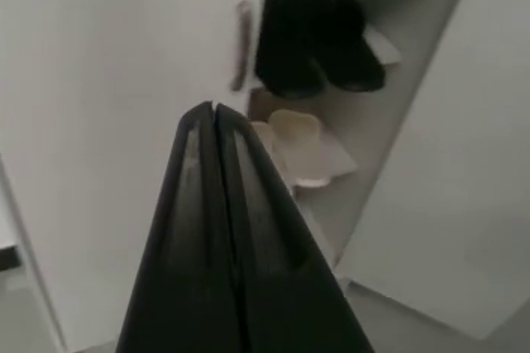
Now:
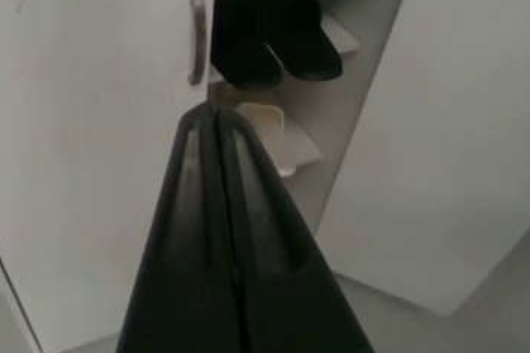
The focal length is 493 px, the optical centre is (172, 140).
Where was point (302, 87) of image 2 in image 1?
[342, 98]
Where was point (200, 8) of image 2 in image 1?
[247, 14]
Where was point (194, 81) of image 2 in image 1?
[235, 87]
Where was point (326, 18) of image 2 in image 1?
[370, 29]
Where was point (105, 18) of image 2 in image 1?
[152, 21]
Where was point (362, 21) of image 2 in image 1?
[408, 33]
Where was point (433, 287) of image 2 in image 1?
[468, 309]
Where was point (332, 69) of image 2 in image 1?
[373, 81]
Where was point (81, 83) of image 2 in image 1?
[124, 84]
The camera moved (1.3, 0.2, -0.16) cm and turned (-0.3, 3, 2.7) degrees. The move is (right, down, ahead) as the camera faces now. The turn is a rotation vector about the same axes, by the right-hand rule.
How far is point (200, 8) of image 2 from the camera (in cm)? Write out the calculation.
Match in image 1: (247, 14)
Lens distortion: small
With the camera's turn undone = (247, 14) rotated by (0.3, -3, -2.7) degrees = (215, 9)
Disparity in x = 215 − 200 = 15 px
Pixels from centre = 215 − 172 = 43 px
Depth = (focal length × move right − pixels from centre × move ahead) ÷ disparity = (493 × 1.3 − 43 × (-0.16)) ÷ 15 = (640.9 − (-6.88)) ÷ 15 = 647.78 ÷ 15 = 43.2 cm
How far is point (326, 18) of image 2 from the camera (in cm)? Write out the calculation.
Match in image 1: (370, 29)
Lens distortion: small
With the camera's turn undone = (370, 29) rotated by (0.3, -3, -2.7) degrees = (335, 20)
Disparity in x = 335 − 326 = 9 px, too small to triangulate
Depth by eye ≈ 70.2 cm
